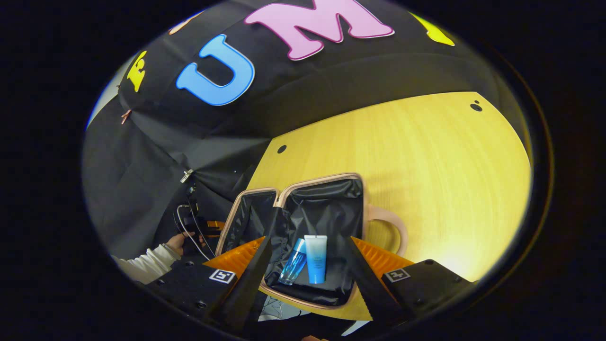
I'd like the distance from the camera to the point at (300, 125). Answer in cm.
65.1 cm
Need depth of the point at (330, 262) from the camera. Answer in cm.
27.4 cm
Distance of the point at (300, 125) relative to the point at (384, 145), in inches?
15.4 in
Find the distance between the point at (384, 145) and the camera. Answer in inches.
15.5 in
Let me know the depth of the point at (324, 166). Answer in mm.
485 mm
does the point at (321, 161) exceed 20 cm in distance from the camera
yes
